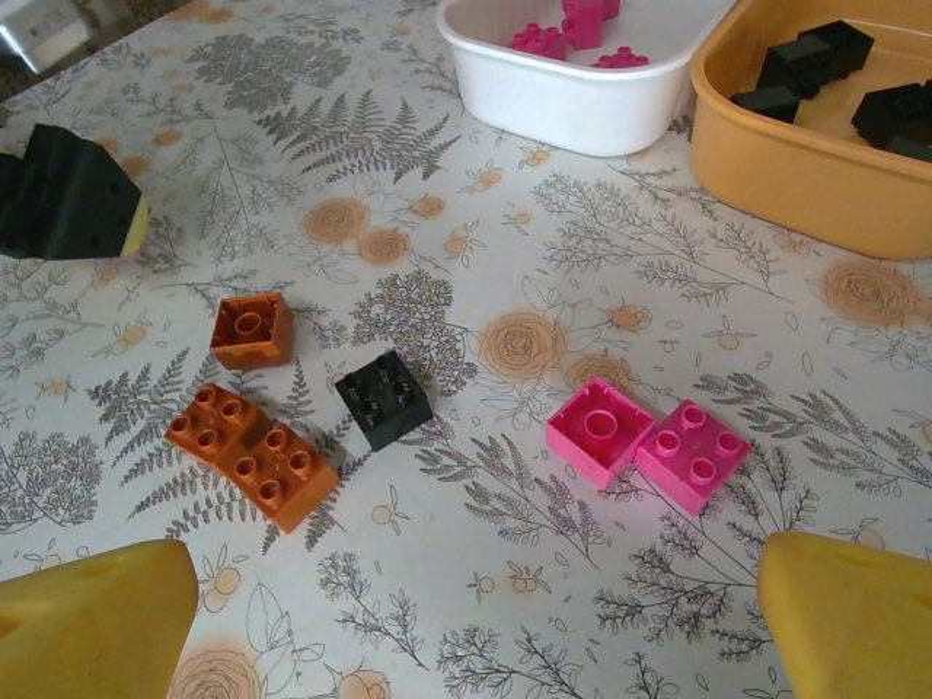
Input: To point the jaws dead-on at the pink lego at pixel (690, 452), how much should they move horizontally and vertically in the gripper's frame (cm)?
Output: right by 8.6, down by 5.8
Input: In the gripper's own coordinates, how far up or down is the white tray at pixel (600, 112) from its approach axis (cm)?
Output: up by 5.7
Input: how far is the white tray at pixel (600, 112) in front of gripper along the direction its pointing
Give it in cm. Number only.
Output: 27.6
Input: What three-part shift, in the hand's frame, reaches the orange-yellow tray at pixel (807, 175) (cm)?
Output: right by 16.1, up by 3.3, forward by 20.6
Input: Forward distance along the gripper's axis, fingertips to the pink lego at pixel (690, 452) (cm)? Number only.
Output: 11.3
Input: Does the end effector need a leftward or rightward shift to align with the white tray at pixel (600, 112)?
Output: right
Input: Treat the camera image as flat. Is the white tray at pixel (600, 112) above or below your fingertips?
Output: above
